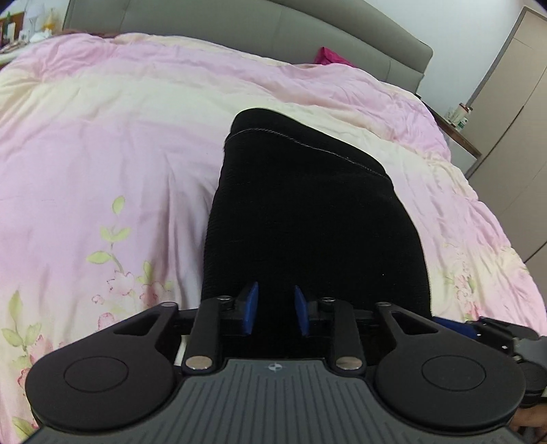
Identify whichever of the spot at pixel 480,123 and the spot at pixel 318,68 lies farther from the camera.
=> spot at pixel 480,123
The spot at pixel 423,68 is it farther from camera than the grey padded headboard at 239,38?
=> yes
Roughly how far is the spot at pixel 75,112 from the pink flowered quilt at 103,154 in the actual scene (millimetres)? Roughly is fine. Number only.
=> 123
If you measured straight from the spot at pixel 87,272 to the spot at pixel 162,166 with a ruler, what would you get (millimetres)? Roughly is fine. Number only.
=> 162
